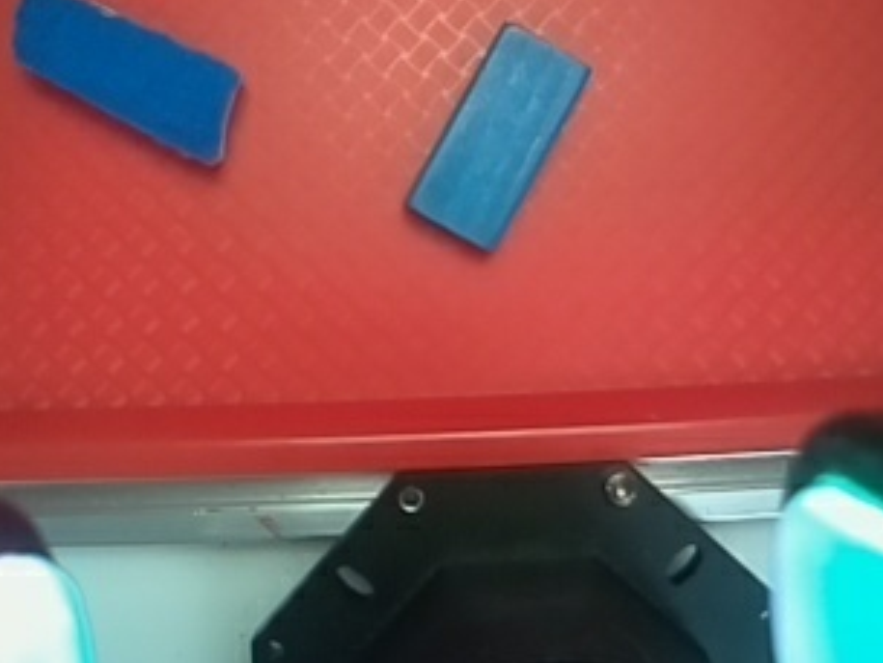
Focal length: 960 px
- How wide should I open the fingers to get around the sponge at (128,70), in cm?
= 2.9
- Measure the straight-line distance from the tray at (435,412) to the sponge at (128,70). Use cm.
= 13.3
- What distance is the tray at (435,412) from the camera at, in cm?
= 27.5
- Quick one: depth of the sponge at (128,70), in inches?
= 10.9
